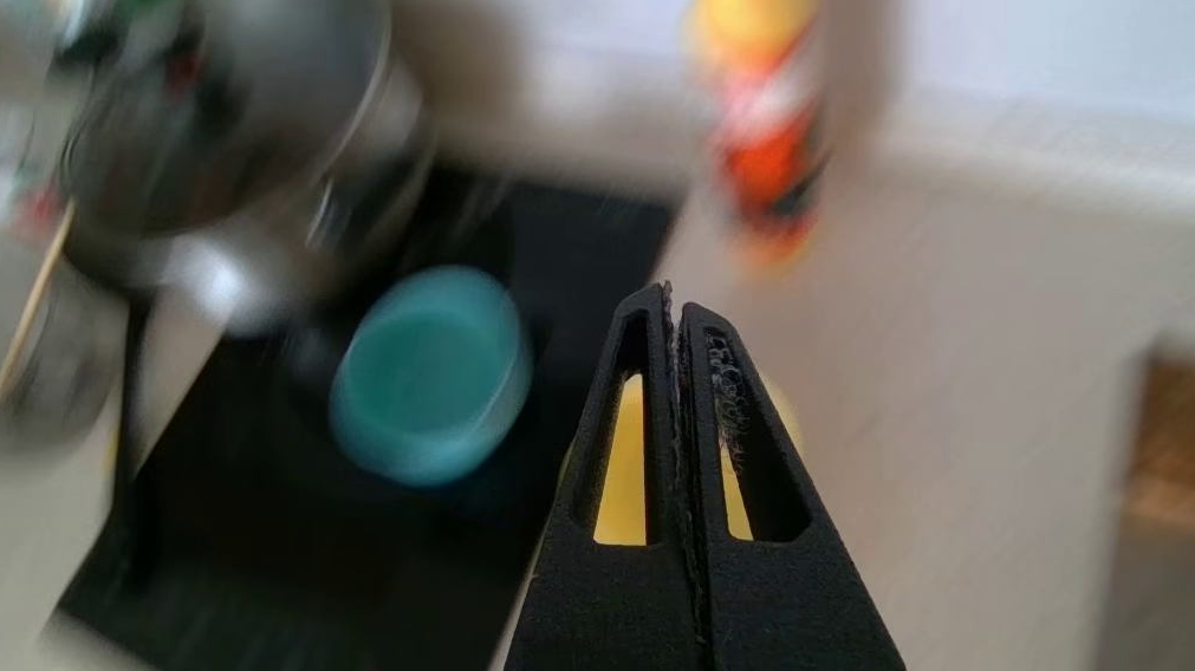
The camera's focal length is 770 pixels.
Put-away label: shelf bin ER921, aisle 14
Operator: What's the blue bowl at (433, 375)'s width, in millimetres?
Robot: 119 mm
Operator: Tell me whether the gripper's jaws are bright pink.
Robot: No, they are black.
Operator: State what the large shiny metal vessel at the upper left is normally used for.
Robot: It is normally used for cooking food.
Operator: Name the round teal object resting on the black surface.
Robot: It is a bowl.
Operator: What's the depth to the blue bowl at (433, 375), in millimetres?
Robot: 487 mm
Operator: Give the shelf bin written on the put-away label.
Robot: The shelf bin on the label is ER921.
